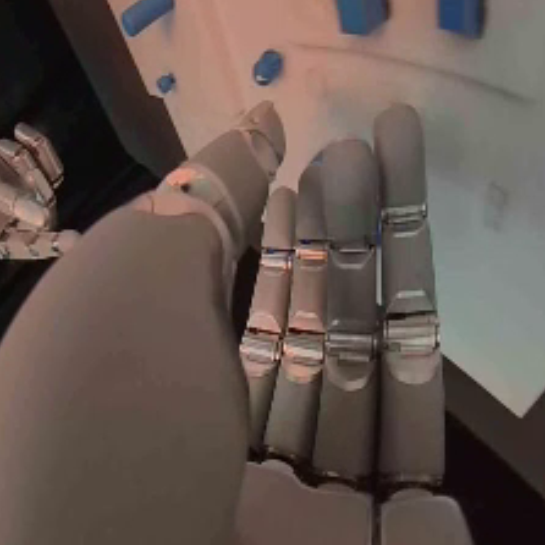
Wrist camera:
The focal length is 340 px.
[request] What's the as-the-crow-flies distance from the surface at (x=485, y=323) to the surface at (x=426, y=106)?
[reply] 4.3 inches
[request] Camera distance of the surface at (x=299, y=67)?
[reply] 7.0 inches
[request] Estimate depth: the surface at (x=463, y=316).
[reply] 7.7 inches
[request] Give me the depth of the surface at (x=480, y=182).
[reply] 5.4 inches
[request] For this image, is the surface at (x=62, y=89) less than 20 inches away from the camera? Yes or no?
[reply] no
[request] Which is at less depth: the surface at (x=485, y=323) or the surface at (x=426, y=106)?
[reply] the surface at (x=426, y=106)
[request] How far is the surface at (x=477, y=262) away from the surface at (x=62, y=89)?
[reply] 41.9 inches
